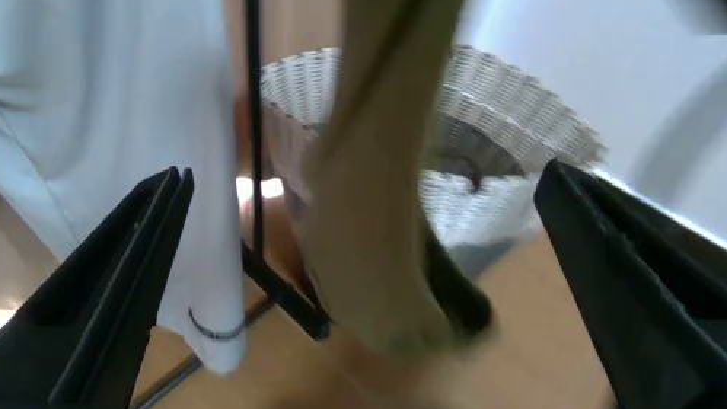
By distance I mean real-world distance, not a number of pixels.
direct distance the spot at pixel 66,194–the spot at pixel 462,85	68.4 centimeters
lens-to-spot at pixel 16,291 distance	73.2 centimeters
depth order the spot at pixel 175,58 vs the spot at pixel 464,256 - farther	The spot at pixel 464,256
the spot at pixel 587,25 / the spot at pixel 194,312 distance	104.8 centimeters
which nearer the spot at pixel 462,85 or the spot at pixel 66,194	The spot at pixel 66,194
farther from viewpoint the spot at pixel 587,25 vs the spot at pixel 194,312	The spot at pixel 587,25
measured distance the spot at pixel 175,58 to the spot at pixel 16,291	63.3 centimeters
